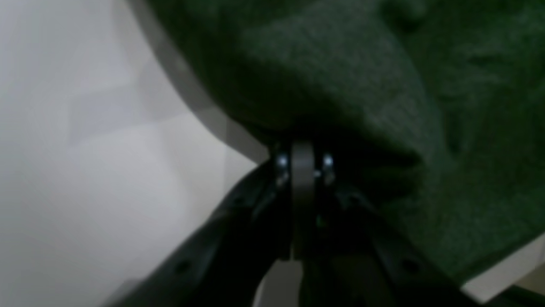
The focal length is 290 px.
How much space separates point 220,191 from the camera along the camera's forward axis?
118 mm

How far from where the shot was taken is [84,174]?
0.109m

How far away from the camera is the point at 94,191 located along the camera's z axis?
109mm

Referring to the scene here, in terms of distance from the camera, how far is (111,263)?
107 millimetres

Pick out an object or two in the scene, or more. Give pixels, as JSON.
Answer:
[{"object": "t-shirt", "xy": [407, 82]}]

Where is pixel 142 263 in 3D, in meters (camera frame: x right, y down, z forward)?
(-0.047, 0.040, 0.108)

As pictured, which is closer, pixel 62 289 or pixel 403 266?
pixel 403 266

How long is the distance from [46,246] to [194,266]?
7.6cm

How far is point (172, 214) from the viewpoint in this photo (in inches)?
4.44

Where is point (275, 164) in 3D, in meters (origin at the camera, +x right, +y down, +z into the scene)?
(0.001, 0.004, 0.099)

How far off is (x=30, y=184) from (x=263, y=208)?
0.271 ft

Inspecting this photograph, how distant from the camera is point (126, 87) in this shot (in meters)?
0.114

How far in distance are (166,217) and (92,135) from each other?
0.039 meters

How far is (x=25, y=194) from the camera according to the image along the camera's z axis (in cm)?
10.6

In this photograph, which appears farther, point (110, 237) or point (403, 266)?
point (110, 237)

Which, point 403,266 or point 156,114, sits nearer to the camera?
point 403,266

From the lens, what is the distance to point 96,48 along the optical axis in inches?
4.48

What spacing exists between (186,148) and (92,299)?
0.204 feet
